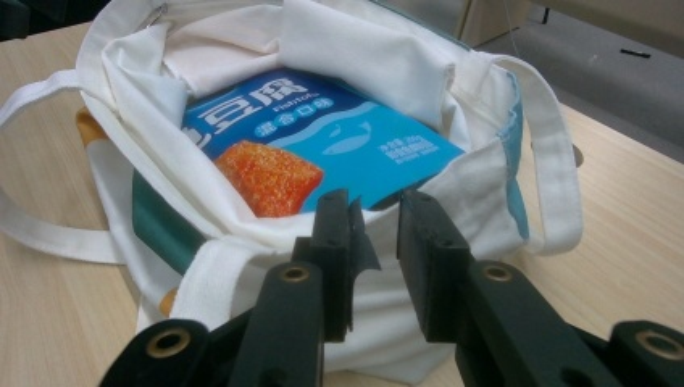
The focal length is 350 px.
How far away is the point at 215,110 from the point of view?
0.252 metres

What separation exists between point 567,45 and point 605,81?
0.313 metres

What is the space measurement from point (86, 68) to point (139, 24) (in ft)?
0.236

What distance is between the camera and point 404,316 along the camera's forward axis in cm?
16.1

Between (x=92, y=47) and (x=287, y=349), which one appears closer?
(x=287, y=349)

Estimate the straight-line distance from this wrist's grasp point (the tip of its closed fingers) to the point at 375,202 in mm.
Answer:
64

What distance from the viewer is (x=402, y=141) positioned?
0.208 m

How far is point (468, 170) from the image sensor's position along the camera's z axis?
0.483ft

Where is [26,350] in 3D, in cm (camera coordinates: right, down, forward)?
(-19.0, 9.5, 21.2)

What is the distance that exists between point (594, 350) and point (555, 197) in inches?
7.64

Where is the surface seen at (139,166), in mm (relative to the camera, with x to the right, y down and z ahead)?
(-101, -14, 175)

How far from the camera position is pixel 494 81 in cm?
22.2

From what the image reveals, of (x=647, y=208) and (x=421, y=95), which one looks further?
(x=647, y=208)

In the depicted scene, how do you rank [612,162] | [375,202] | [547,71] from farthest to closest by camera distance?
[547,71] > [612,162] > [375,202]

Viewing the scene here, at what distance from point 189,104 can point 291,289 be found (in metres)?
0.244

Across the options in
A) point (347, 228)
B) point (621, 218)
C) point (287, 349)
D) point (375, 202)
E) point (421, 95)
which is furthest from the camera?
point (621, 218)

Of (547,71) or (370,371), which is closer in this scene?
(370,371)

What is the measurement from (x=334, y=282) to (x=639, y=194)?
1.179ft

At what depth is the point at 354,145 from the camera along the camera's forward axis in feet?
0.666

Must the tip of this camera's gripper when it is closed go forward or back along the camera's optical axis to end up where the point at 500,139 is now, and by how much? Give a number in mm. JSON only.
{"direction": "forward", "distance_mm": 35}

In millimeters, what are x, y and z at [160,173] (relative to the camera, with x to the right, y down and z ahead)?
(-92, -11, 178)

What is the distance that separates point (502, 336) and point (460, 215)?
101 mm

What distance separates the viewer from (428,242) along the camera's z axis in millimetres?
78

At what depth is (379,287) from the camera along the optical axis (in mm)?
154

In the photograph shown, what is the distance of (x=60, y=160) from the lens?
12.36 inches

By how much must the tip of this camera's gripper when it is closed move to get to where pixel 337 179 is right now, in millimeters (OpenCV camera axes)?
(-10, -16, 72)

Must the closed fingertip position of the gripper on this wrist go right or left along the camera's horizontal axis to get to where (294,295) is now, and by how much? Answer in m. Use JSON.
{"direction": "left", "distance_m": 0.017}
